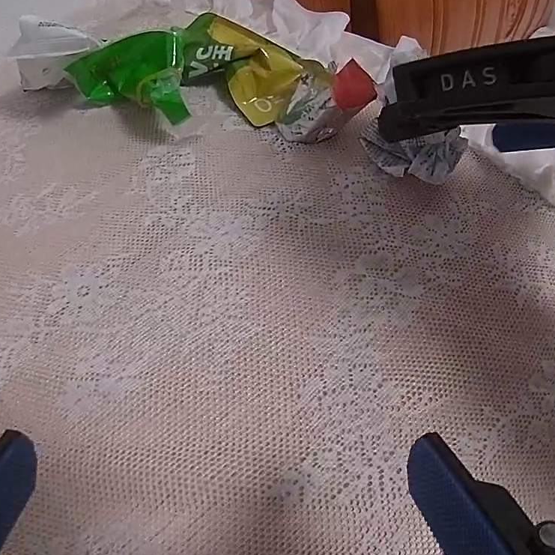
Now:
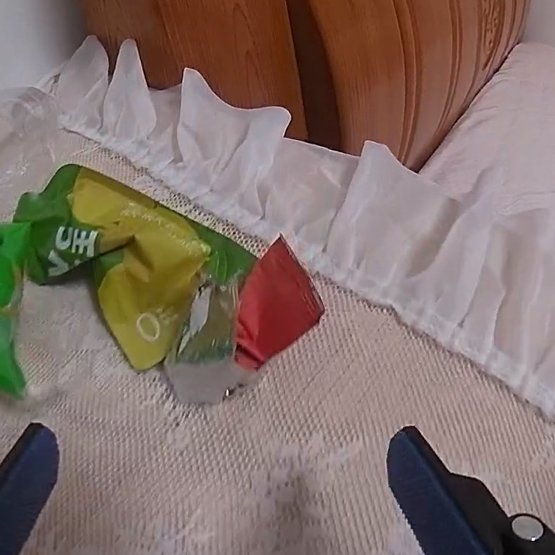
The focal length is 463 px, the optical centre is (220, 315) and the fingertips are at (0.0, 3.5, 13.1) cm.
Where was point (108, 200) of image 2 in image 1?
[235, 35]
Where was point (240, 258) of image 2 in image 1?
[325, 74]
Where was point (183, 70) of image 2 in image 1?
out of view
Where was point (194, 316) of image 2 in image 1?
[295, 98]
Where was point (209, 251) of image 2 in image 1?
[303, 69]
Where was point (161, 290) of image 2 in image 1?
[272, 86]
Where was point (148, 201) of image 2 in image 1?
[262, 39]
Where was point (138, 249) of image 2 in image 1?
[260, 58]
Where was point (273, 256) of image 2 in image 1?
[349, 68]
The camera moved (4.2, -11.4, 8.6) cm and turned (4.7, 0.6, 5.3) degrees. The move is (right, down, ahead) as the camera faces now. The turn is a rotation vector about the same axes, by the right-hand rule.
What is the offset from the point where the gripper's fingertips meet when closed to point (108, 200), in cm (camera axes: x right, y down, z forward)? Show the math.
Same point in image 1: (235, 35)
Lens distortion: too large to triangulate
Estimated depth ≈ 19.6 cm
Right of the camera ≈ -5.0 cm
Down from the camera ≈ -5.1 cm
From the fingertips = (right, down, depth) − fingertips = (-5.0, -5.1, 19.6) − (0.0, 3.5, 13.1) = (-5.0, -8.6, 6.5) cm
Between the fingers? no
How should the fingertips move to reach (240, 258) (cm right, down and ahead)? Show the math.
Same point in image 1: (325, 74)
Lens distortion: too large to triangulate
Estimated depth ≈ 19.2 cm
Right of the camera = (x − centre x) × depth / focal length = (240 − 220) × 19.2 / 463 = 0.8 cm
Down from the camera = (y − centre y) × depth / focal length = (258 − 315) × 19.2 / 463 = -2.4 cm
From the fingertips = (right, down, depth) − fingertips = (0.8, -2.4, 19.2) − (0.0, 3.5, 13.1) = (0.8, -5.9, 6.1) cm
Between the fingers? no
